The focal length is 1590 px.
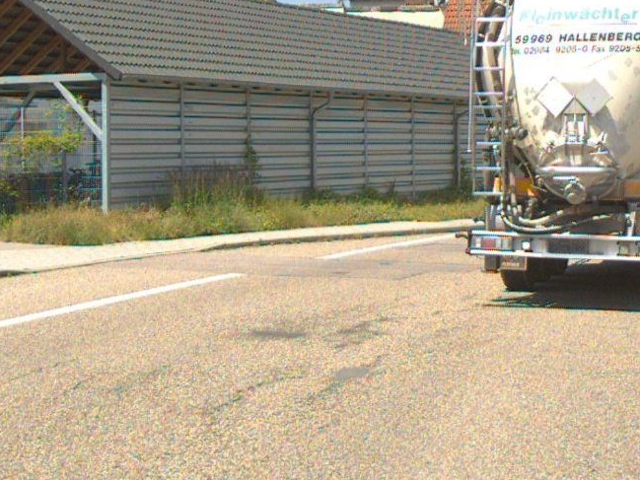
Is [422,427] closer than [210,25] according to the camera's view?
Yes

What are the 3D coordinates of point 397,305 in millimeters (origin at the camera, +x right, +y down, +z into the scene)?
(853, 671, 17426)

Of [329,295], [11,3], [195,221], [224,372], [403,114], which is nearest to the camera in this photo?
[224,372]

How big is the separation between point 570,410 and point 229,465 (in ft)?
9.44

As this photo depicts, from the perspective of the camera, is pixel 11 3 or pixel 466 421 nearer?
pixel 466 421

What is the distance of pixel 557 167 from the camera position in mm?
16472

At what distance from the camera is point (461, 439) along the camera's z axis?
29.8 feet

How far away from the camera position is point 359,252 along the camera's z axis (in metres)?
26.1

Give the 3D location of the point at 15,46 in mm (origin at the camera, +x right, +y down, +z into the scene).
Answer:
(-6349, -3832, 33095)

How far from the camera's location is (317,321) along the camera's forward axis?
1551cm

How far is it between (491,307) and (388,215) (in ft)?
56.8

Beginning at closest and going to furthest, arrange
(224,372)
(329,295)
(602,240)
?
(224,372) → (602,240) → (329,295)

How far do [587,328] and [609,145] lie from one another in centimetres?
246

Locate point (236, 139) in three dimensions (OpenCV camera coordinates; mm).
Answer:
(-1686, -1926, 32055)

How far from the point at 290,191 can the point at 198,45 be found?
12.7ft

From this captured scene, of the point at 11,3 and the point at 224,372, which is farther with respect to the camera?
the point at 11,3

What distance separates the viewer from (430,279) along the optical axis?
20926mm

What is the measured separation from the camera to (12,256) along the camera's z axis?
74.7ft

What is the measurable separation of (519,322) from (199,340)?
11.5 feet

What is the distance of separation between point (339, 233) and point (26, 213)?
5946mm

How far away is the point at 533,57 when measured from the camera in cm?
1690

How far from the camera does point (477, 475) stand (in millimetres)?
7943

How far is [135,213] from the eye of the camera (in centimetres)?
2785
